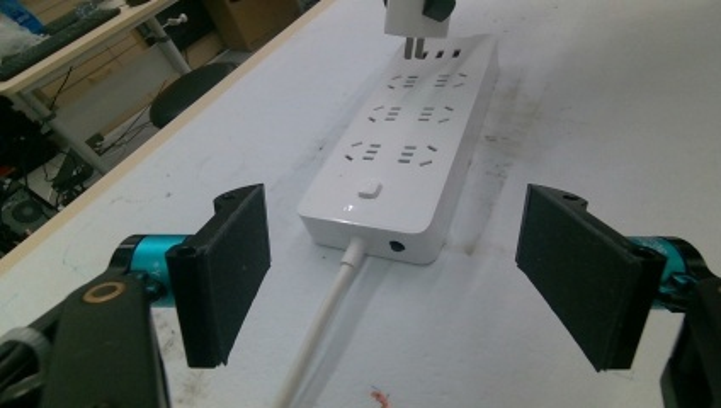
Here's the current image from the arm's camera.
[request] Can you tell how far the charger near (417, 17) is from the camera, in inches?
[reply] 9.6
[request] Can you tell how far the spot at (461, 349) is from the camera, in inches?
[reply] 6.8
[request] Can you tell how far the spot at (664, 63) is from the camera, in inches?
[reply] 10.6
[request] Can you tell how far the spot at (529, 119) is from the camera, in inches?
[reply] 10.5
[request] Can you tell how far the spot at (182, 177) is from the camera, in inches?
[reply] 13.7
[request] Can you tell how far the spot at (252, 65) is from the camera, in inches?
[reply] 19.5
